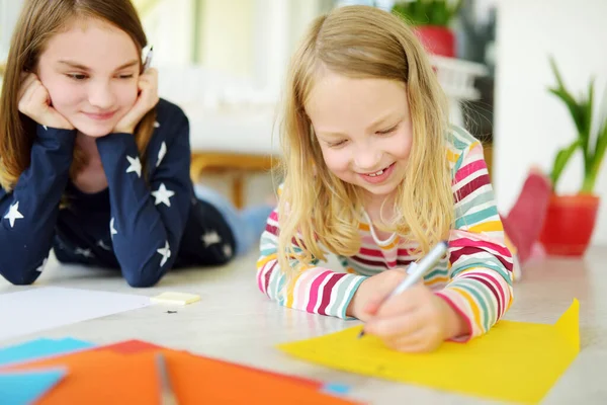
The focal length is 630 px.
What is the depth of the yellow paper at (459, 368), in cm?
61.5
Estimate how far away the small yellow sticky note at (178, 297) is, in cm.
97.1
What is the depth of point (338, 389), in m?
0.522
